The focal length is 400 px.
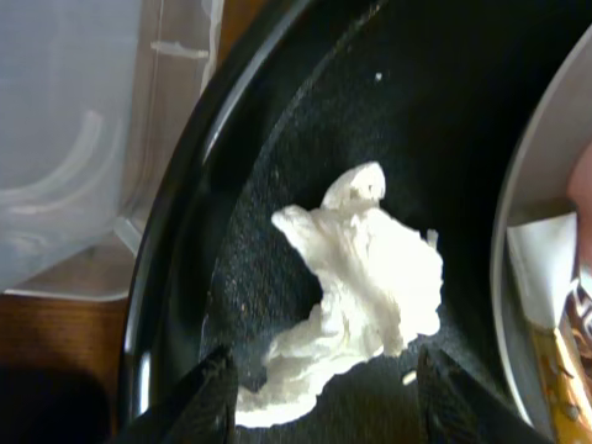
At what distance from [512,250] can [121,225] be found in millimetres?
106

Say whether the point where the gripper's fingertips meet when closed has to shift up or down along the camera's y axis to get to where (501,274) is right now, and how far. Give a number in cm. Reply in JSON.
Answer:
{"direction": "up", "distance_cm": 2.1}

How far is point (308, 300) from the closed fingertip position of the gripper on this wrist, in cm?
3.1

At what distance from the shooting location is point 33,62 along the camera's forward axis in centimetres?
11.8

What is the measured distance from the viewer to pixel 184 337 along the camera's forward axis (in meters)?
0.12

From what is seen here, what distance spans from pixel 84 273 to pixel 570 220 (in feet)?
0.43

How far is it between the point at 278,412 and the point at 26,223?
91 mm

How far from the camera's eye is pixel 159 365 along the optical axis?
115 mm

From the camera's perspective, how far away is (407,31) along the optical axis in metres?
0.11

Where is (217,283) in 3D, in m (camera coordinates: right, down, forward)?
(-0.023, 0.019, 0.124)

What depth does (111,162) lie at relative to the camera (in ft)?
0.40

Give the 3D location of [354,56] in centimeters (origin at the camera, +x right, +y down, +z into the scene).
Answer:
(1.7, -4.8, 11.5)

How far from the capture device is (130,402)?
0.361 feet

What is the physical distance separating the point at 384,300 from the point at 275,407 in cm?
4.3

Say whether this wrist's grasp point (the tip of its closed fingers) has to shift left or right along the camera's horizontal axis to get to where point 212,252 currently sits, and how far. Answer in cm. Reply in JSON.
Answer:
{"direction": "left", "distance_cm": 3.1}

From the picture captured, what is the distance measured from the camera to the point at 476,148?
4.59 inches

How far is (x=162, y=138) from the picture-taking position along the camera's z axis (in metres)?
0.12

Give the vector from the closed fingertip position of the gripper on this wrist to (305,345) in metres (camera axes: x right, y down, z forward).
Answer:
(-0.005, 0.000, 0.016)

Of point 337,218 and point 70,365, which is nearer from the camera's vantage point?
point 337,218

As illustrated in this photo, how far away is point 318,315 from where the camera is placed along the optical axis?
0.363ft

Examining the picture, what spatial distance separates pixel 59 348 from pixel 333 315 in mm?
88

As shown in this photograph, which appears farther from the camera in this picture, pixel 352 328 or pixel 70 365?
pixel 70 365

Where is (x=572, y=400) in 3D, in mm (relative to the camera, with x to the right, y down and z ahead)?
(62, 40, 84)

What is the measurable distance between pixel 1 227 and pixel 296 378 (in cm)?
9.6
